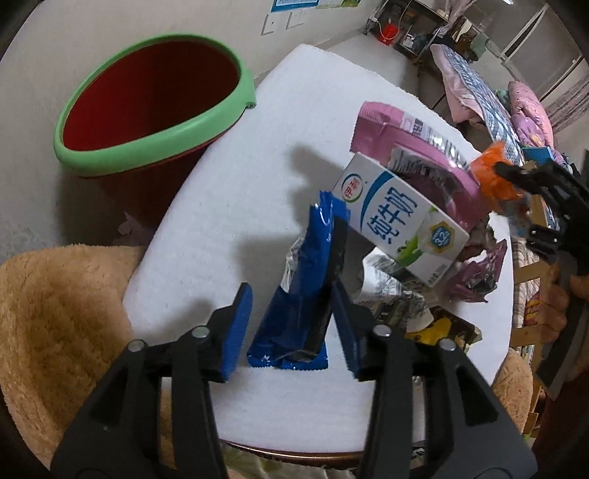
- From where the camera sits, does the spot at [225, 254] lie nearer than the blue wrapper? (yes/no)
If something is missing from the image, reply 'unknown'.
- no
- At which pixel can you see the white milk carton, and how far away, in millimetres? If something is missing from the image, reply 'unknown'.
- [401, 221], 149 mm
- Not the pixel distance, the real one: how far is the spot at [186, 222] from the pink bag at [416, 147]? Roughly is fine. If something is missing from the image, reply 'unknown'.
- about 186 mm
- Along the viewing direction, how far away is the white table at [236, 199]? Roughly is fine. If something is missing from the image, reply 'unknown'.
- about 179 mm
